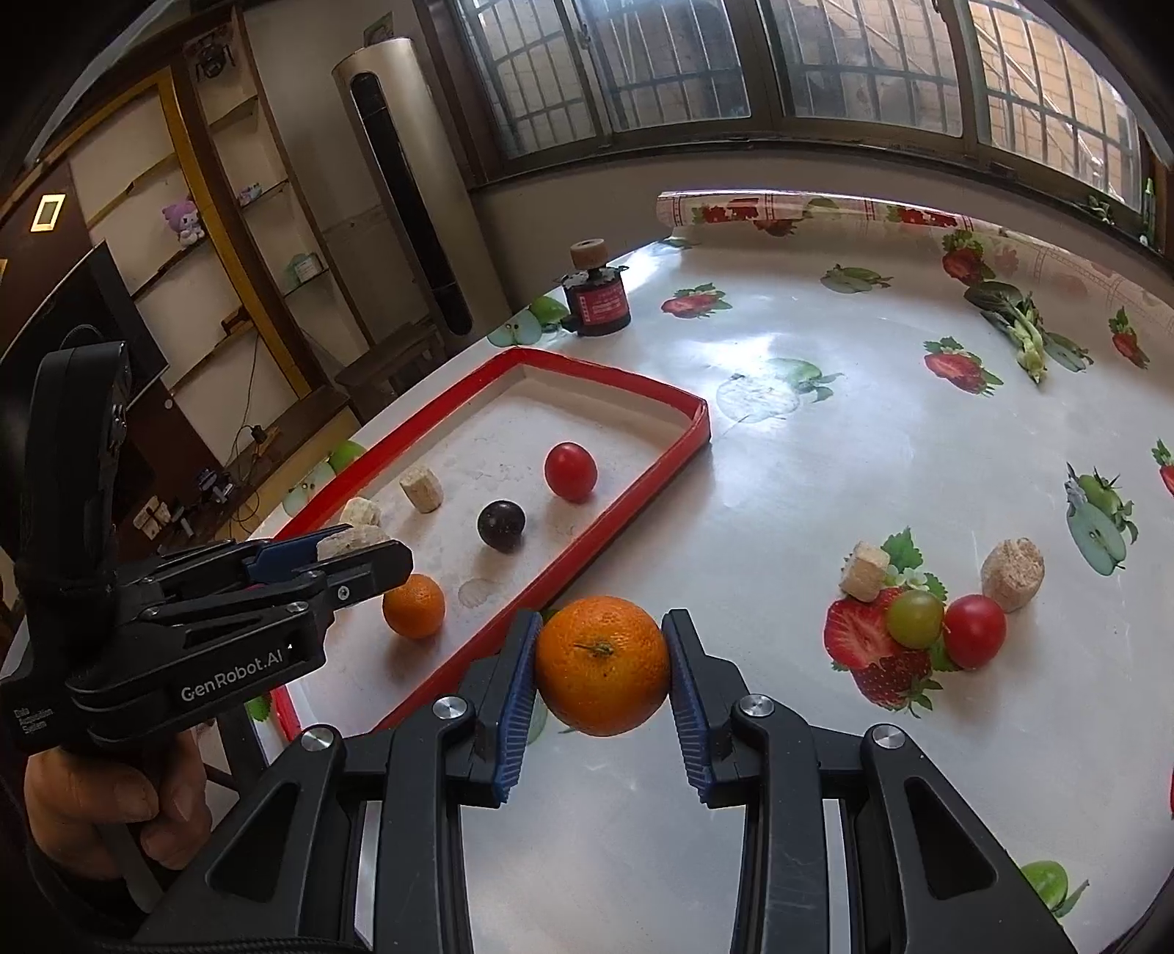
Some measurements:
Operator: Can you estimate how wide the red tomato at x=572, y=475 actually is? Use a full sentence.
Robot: The red tomato at x=572, y=475 measures 1.2 inches across.
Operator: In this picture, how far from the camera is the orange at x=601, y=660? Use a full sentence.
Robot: The depth of the orange at x=601, y=660 is 3.8 inches.
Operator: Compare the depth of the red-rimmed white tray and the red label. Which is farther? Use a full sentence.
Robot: Between the red-rimmed white tray and the red label, the one lying at greater depth is the red label.
